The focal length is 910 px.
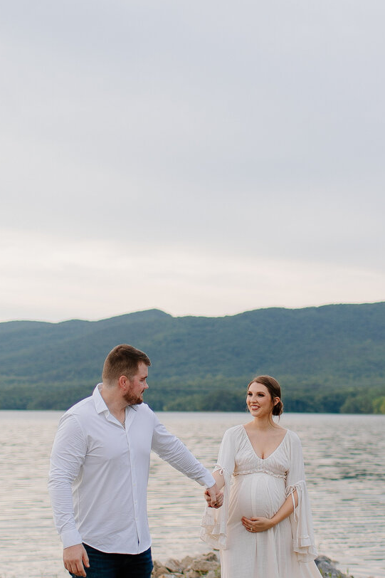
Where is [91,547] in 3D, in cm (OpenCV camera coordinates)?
(-80, 207, 726)

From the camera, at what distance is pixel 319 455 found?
198 ft

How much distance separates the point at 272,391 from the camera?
8520 mm

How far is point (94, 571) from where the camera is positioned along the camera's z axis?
7205mm

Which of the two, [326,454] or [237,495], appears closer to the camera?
[237,495]

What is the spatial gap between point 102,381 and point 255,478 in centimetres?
188

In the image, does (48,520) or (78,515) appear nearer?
(78,515)

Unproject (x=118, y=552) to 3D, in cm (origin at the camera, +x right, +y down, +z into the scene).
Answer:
(-59, 211, 726)

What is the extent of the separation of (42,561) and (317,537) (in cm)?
803

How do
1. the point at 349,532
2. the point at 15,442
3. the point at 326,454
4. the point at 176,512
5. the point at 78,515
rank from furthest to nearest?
the point at 15,442
the point at 326,454
the point at 176,512
the point at 349,532
the point at 78,515

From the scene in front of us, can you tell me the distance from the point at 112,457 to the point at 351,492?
101 ft

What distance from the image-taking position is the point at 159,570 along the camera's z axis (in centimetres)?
1764

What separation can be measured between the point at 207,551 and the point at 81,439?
15.3 metres

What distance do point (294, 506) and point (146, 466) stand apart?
159cm

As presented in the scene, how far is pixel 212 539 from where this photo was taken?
8589 millimetres

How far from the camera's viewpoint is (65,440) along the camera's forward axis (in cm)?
717

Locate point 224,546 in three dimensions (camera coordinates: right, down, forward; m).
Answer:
(0.30, 2.43, 8.53)

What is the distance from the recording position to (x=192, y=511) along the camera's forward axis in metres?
30.4

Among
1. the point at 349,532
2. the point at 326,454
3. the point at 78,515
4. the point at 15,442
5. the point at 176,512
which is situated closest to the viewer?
the point at 78,515

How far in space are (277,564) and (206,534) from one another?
725 millimetres

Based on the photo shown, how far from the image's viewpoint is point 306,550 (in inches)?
338

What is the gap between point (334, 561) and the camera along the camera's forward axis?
63.5 ft

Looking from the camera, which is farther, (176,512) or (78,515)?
(176,512)
